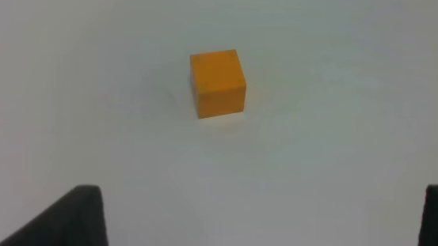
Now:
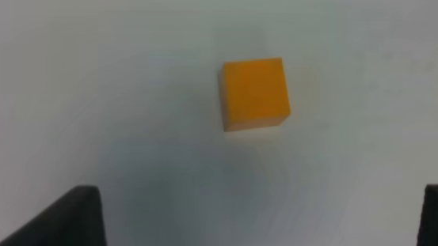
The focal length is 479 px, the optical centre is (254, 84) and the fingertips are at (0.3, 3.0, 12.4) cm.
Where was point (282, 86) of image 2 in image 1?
[238, 67]
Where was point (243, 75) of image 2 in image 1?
[206, 62]
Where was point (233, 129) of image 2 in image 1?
[204, 116]
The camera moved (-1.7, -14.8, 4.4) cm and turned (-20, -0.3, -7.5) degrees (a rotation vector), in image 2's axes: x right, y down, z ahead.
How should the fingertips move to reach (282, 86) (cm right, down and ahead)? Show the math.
Match in image 1: (238, 67)
Lens distortion: small
With the camera's turn undone = (238, 67) rotated by (20, 0.3, 7.5) degrees = (254, -111)
Parallax in y = -111 - 86 = -197 px
Pixels from centre = -111 - 84 = -195 px
Depth = (focal length * move down - pixels from centre * move ahead) / parallax = (479 * (-14.8) - (-195) * 4.4) / (-197) = (-7089.2 - (-858)) / (-197) = -6231.2 / (-197) = 31.6 cm
Right of the camera = (x - centre x) * depth / focal length = (282 - 254) * 31.6 / 479 = 1.8 cm
Down from the camera = (y - centre y) * depth / focal length = (86 - 84) * 31.6 / 479 = 0.1 cm
Offset = (right, down, depth) - fingertips = (1.8, 0.1, 31.6) - (0.3, 3.0, 12.4) = (1.5, -2.9, 19.2) cm
Between the fingers? no
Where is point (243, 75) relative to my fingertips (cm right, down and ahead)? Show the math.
Match in image 1: (206, 62)
Lens distortion: small
With the camera's turn undone = (206, 62) rotated by (20, 0.3, 7.5) degrees = (220, -122)
Parallax in y = -122 - 75 = -197 px
Pixels from centre = -122 - 84 = -206 px
Depth = (focal length * move down - pixels from centre * move ahead) / parallax = (479 * (-14.8) - (-206) * 4.4) / (-197) = (-7089.2 - (-906.4)) / (-197) = -6182.8 / (-197) = 31.4 cm
Right of the camera = (x - centre x) * depth / focal length = (243 - 254) * 31.4 / 479 = -0.7 cm
Down from the camera = (y - centre y) * depth / focal length = (75 - 84) * 31.4 / 479 = -0.6 cm
Offset = (right, down, depth) - fingertips = (-0.7, -0.6, 31.4) - (0.3, 3.0, 12.4) = (-1.0, -3.6, 19.0) cm
Between the fingers? no
